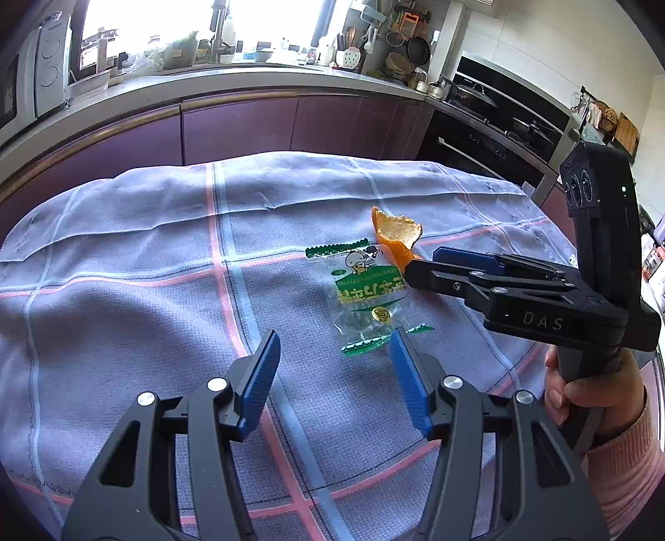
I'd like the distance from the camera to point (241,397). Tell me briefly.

Around 7.2 centimetres.

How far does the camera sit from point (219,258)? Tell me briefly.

Looks like 16.7 centimetres.

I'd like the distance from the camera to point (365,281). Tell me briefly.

Roughly 15.6 centimetres.

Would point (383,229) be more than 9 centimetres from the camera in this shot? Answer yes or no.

yes

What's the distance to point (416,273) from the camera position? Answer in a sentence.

The depth is 15.9 centimetres.

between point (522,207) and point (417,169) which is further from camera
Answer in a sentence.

That would be point (522,207).

